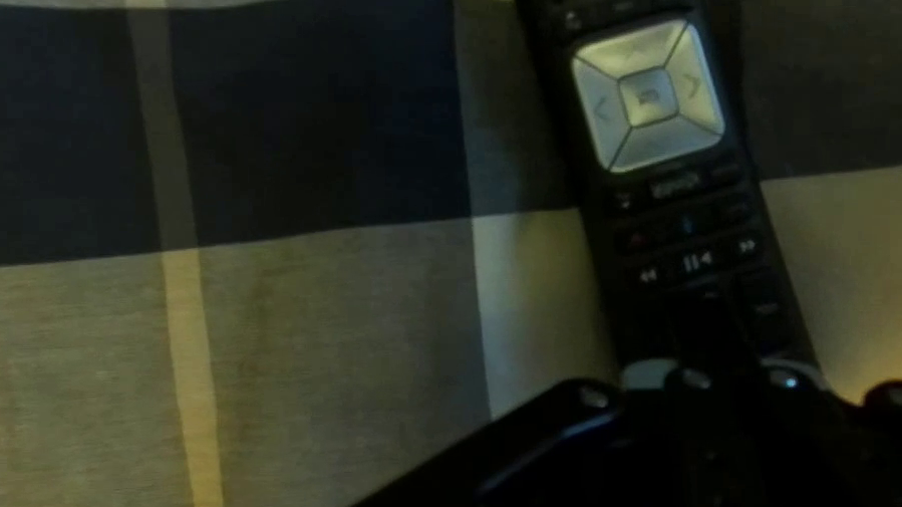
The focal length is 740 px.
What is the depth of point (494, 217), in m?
0.20
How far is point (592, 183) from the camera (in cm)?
19.1
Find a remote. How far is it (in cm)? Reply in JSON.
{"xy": [693, 282], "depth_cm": 19.1}
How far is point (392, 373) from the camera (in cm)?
19.6
